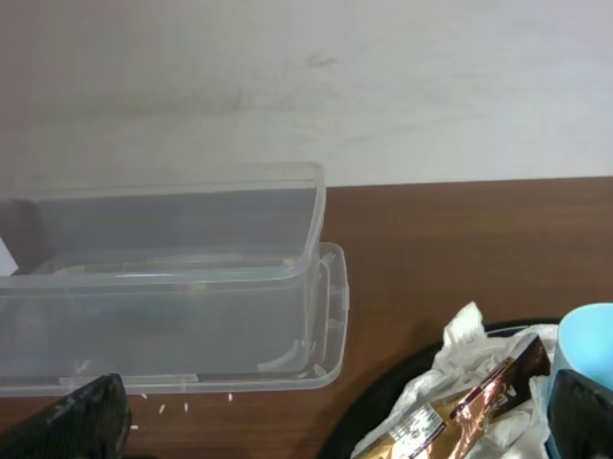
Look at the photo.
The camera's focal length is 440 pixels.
How far should the hand move laterally to line up with the shallow black tray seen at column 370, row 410? Measure in millimetres.
=> 18 millimeters right.
how much further does the gripper need to advance to be level with the white tissue seen at column 506, row 456
Measure in millimetres.
=> About 92 millimeters.
wrist view, fingers at the white tissue seen at column 506, row 456, up or down?
=> Down.
Looking down the gripper's axis, how far ahead of the tips is the shallow black tray? Measure in millimetres.
=> About 131 millimeters.
is the white tissue seen at column 506, row 456 left of the jaws
Reply YES or NO.
=> NO.
